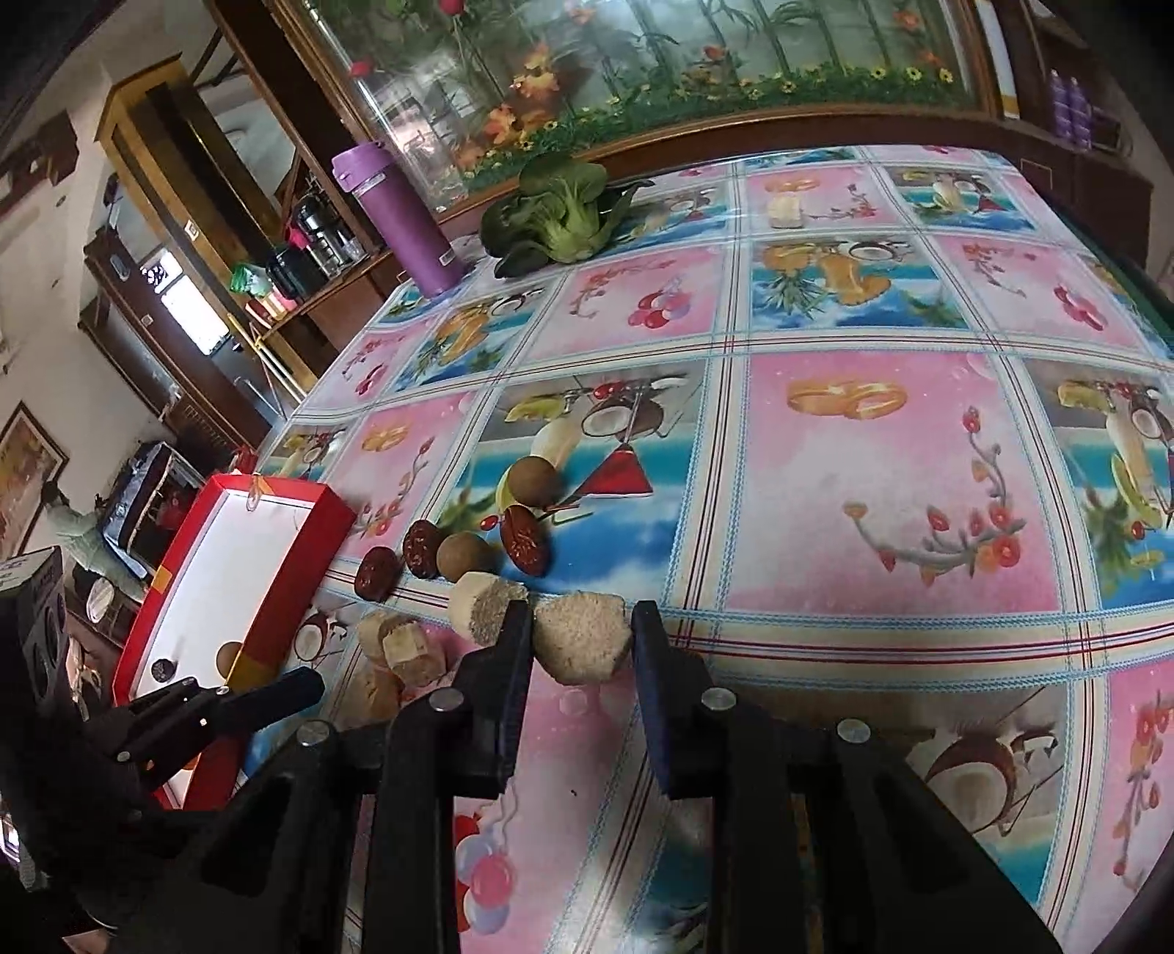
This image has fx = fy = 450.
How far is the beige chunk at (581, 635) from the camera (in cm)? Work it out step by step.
Physical size: about 2.4 cm
Opposite edges: (577, 592), (587, 682)
Apparent size = sqrt((587 - 577)^2 + (682 - 592)^2) = 91 px
Depth = focal length * physical size / apparent size = 450 * 2.4 / 91 = 11.9 cm
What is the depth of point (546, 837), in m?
0.109
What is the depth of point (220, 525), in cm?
33.5
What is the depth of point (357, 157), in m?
0.345
